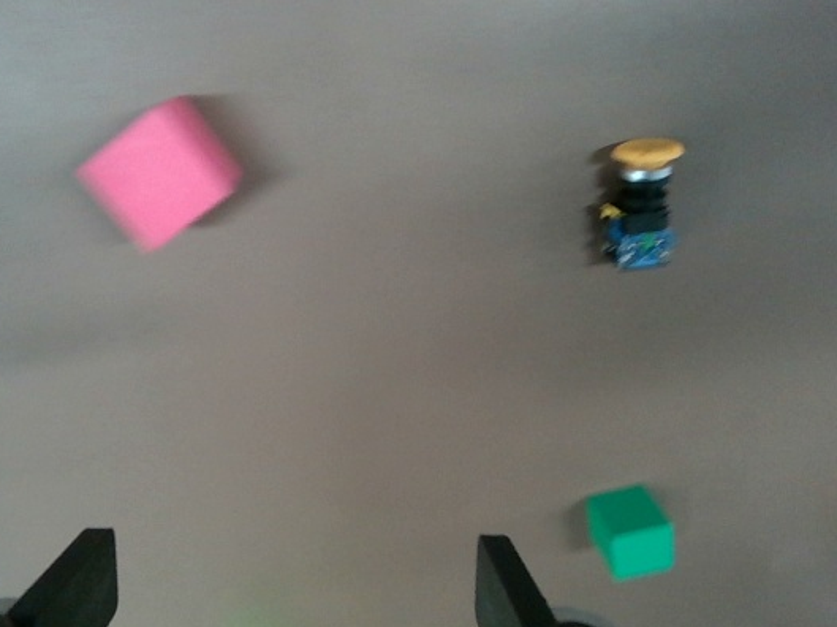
Question: If this photo were flipped horizontally, which side would the pink cube at pixel (163, 171) be on, left or right?
Answer: right

Question: To approach the green cube at pixel (632, 528) from the side facing the pink cube at pixel (163, 171), do I come in from the left or right, in the camera view?
Answer: left

Question: Advising a photographer using on-camera flash on two matching objects: which risks being overexposed, the pink cube at pixel (163, 171) or the green cube at pixel (632, 528)?
Answer: the pink cube

